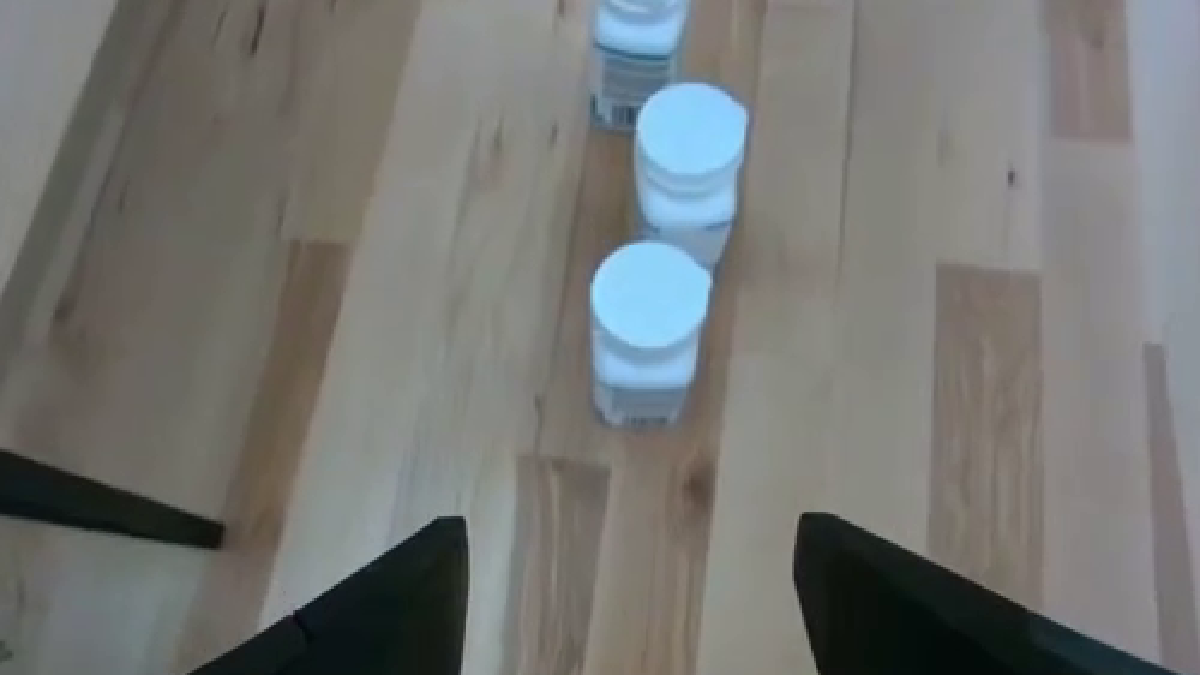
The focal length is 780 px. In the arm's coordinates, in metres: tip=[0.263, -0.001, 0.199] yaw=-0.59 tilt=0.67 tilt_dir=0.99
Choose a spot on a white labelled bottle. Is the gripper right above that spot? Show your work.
White labelled bottle: pixel (639, 37)
Spot straight below the gripper: (595, 634)
Error right in the picture: about 0.021 m
Error up in the picture: about 0.229 m
Picture right, in the arm's axes = (cos(yaw), sin(yaw)) = (cos(-0.59), sin(-0.59)) = (0.831, -0.556)
Picture up, in the arm's axes = (-sin(yaw), cos(yaw)) = (0.556, 0.831)
Move = error right * picture right + error up * picture up = 0.021 * (0.831, -0.556) + 0.229 * (0.556, 0.831) = (0.145, 0.179) m
New position = tip + move = (0.263, -0.001) + (0.145, 0.179) = (0.408, 0.178) m
Length of the move = sqrt(0.145^2 + 0.179^2) = 0.230 m
Lined up (within 0.02 m)? 0.230 >= 0.02, so no
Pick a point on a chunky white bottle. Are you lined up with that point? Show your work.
Chunky white bottle: pixel (651, 291)
Spot straight below the gripper: (595, 634)
Error right in the picture: about 0.019 m
Error up in the picture: about 0.105 m
Picture right, in the arm's axes = (cos(yaw), sin(yaw)) = (cos(-0.59), sin(-0.59)) = (0.831, -0.556)
Picture up, in the arm's axes = (-sin(yaw), cos(yaw)) = (0.556, 0.831)
Move = error right * picture right + error up * picture up = 0.019 * (0.831, -0.556) + 0.105 * (0.556, 0.831) = (0.074, 0.077) m
New position = tip + move = (0.263, -0.001) + (0.074, 0.077) = (0.337, 0.076) m
Length of the move = sqrt(0.074^2 + 0.077^2) = 0.107 m
Lined up (within 0.02 m)? 0.107 >= 0.02, so no
